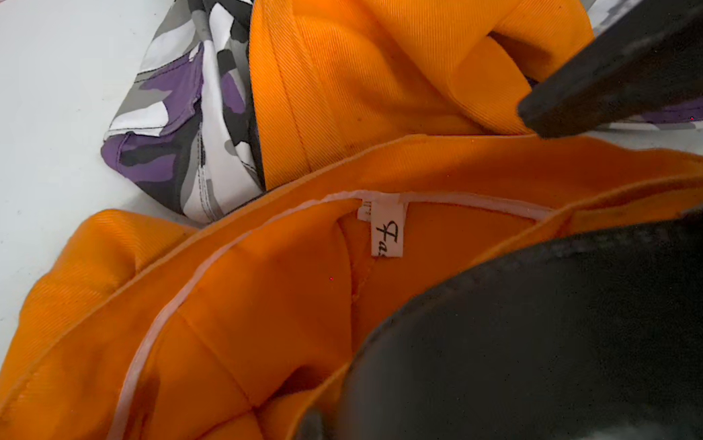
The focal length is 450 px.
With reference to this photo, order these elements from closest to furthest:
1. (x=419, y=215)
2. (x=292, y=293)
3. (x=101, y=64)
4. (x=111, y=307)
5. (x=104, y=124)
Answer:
(x=111, y=307) < (x=292, y=293) < (x=419, y=215) < (x=104, y=124) < (x=101, y=64)

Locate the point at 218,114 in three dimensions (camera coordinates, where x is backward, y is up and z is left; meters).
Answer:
(-0.242, 0.055, 0.074)

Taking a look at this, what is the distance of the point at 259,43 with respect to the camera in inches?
9.34

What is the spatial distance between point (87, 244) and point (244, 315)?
8.6cm

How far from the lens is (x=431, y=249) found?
22.8cm

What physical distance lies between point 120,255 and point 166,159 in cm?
10.1

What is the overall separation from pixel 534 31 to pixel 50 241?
32.0 cm

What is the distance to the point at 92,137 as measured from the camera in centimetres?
33.1

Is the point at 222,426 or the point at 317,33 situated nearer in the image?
the point at 222,426

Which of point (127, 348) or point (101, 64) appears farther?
point (101, 64)

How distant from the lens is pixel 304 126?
0.759ft

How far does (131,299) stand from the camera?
17.5 cm

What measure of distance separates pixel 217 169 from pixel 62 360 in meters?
0.117

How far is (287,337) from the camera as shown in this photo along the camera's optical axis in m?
0.194

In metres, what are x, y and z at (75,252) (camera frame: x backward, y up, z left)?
(-0.211, -0.014, 0.130)

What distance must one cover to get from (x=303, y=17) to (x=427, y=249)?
0.134 m

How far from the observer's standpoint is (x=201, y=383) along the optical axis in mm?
181

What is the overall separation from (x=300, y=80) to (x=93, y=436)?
167 mm

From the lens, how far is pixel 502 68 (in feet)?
0.731

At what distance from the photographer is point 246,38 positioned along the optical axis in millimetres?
251

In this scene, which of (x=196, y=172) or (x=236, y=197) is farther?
(x=196, y=172)

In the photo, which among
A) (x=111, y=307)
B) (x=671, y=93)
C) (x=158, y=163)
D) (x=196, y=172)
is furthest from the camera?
(x=158, y=163)

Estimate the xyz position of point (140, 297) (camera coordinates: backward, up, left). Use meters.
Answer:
(-0.177, -0.027, 0.082)
